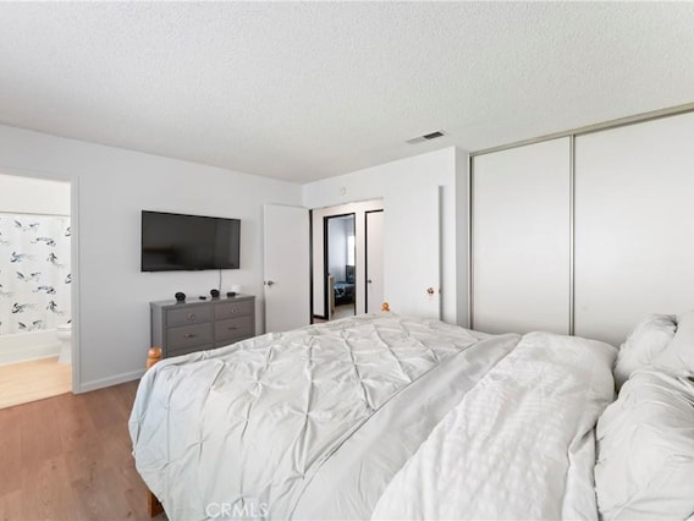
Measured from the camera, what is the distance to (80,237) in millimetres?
3089

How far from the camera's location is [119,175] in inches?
131

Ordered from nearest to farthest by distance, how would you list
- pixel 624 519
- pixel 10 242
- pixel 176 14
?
pixel 624 519 < pixel 176 14 < pixel 10 242

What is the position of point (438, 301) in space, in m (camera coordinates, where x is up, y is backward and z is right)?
(-0.42, -3.49, 0.94)

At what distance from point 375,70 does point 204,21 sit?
928 millimetres

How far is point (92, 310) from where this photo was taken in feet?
10.4

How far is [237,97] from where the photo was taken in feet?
7.43

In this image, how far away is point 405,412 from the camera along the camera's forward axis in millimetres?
1213

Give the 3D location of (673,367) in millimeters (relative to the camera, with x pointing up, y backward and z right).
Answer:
(-392, -1251, 1198)

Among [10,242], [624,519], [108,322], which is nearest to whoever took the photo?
[624,519]

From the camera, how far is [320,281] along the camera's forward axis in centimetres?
611

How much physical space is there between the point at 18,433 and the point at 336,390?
8.52ft

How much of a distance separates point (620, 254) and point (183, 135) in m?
3.84

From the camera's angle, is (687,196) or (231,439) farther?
(687,196)

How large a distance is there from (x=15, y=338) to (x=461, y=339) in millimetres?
4948

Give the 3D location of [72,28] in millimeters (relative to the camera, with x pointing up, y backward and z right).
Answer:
(1093, -1559, -1295)

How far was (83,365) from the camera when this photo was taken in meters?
3.10

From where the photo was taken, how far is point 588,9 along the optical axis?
4.91 feet

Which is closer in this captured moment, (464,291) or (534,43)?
(534,43)

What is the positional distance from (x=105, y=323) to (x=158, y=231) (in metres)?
1.03

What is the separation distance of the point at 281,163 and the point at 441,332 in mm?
2671

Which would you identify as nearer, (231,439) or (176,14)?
(231,439)

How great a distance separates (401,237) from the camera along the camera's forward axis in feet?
12.6
